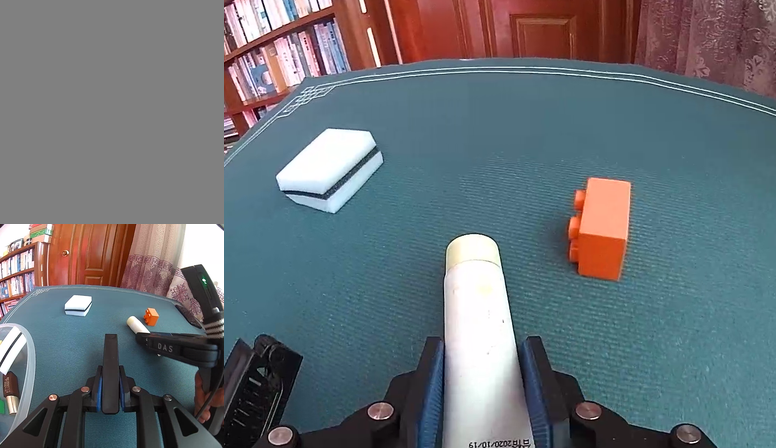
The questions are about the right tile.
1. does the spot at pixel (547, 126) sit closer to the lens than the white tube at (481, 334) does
Nope.
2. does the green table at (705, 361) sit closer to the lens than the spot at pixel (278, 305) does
Yep.
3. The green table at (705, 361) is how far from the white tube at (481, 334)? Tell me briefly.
Going straight from the white tube at (481, 334) to the green table at (705, 361) covers 9.4 cm.
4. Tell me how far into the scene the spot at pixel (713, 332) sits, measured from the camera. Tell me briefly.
The distance from the camera to the spot at pixel (713, 332) is 12.0 cm.
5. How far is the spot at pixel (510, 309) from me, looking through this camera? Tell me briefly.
Measured from the camera, the spot at pixel (510, 309) is 13.9 cm away.
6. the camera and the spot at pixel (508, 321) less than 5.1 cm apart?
Nope.
